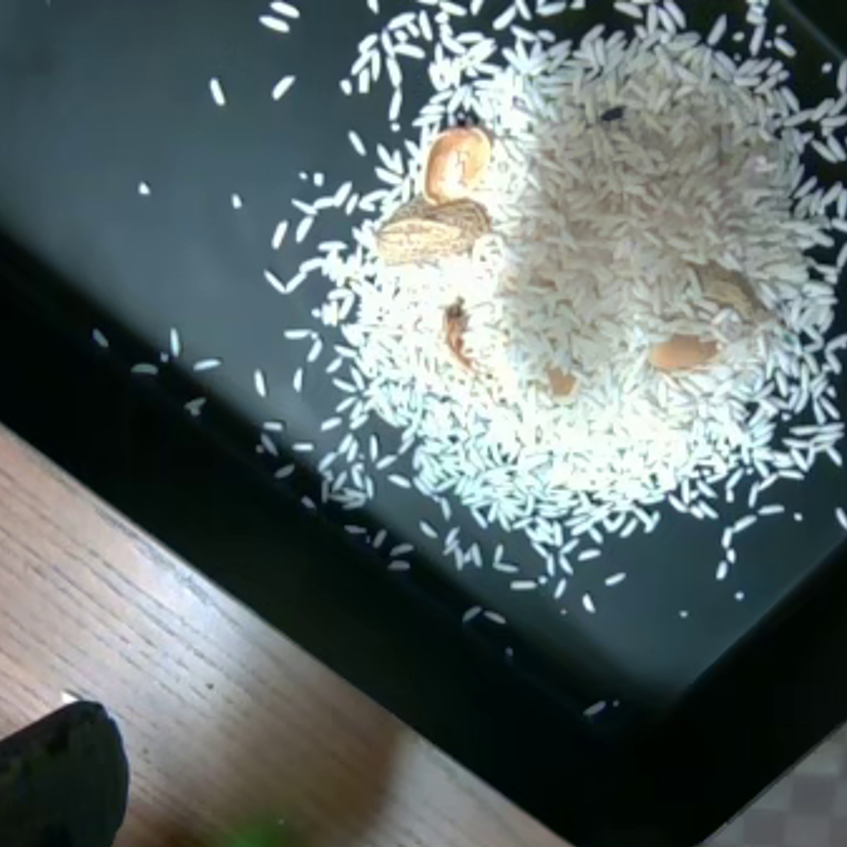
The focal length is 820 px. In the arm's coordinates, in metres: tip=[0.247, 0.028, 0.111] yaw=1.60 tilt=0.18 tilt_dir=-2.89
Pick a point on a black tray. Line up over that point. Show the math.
Black tray: pixel (66, 152)
Spot straight below the gripper: (515, 458)
Offset right in the image ≈ -0.110 m
Offset up in the image ≈ 0.074 m
Image right, in the arm's axes = (cos(yaw), sin(yaw)) = (cos(1.60), sin(1.60)) = (-0.029, 1.000)
Image up, in the arm's axes = (-sin(yaw), cos(yaw)) = (-1.000, -0.029)
Move = offset right · image right + offset up · image up = -0.110 · (-0.029, 1.000) + 0.074 · (-1.000, -0.029) = (-0.071, -0.112) m
Goal = tip + move = (0.247, 0.028) + (-0.071, -0.112) = (0.176, -0.084) m
Distance to move = √((-0.071)² + (-0.112)²) = 0.133 m
Lined up before moving (within 0.02 m)? 0.133 ≥ 0.02, so no
